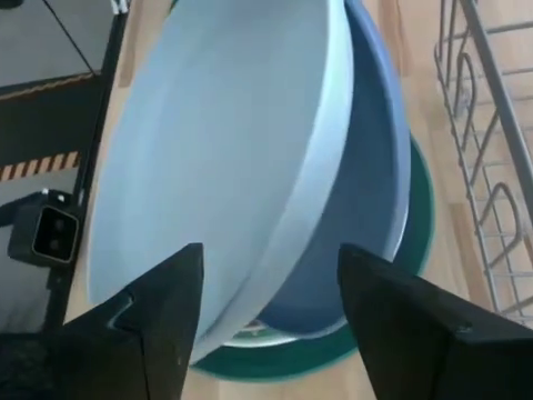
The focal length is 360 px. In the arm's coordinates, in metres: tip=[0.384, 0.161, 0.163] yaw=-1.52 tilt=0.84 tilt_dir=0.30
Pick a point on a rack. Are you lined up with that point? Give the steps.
Rack: pixel (521, 68)
Spot straight below the gripper: (286, 259)
Offset right in the image ≈ 0.178 m
Offset up in the image ≈ 0.199 m
Image right, in the arm's axes = (cos(yaw), sin(yaw)) = (cos(-1.52), sin(-1.52)) = (0.051, -0.999)
Image up, in the arm's axes = (-sin(yaw), cos(yaw)) = (0.999, 0.051)
Move = offset right · image right + offset up · image up = 0.178 · (0.051, -0.999) + 0.199 · (0.999, 0.051) = (0.208, -0.168) m
Target = tip + move = (0.384, 0.161) + (0.208, -0.168) = (0.592, -0.007) m
Length of the move = √(0.208² + (-0.168)²) = 0.267 m
Lined up (within 0.02 m)? 0.267 ≥ 0.02, so no
